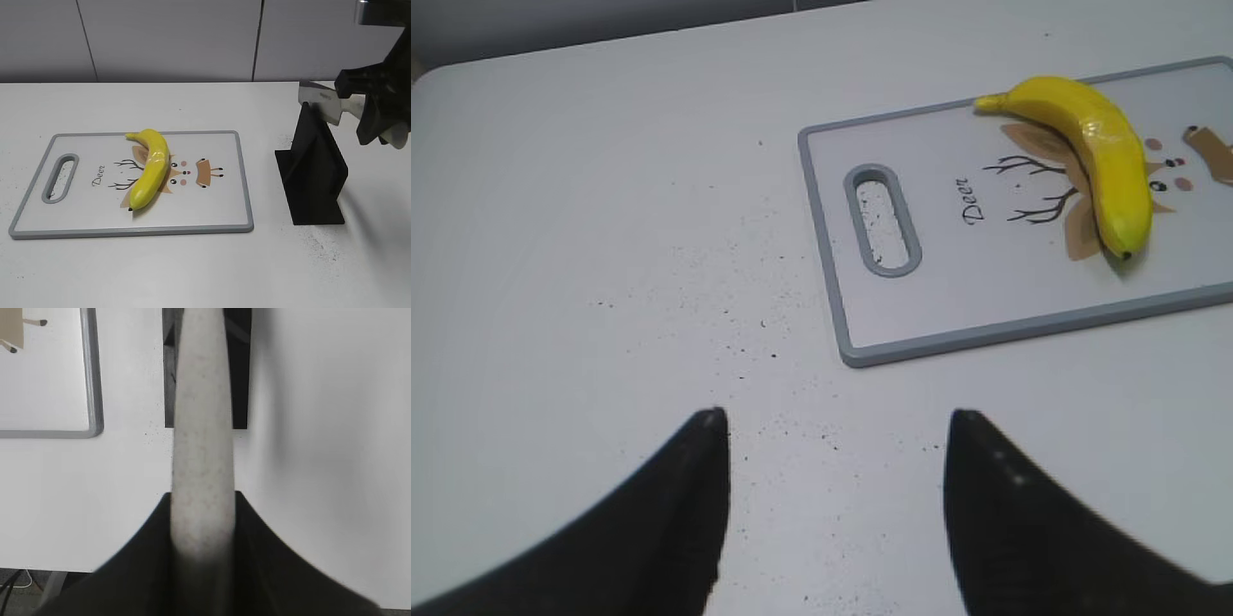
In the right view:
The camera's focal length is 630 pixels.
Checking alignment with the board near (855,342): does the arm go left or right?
right
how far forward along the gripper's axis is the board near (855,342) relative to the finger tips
around 9.4 inches
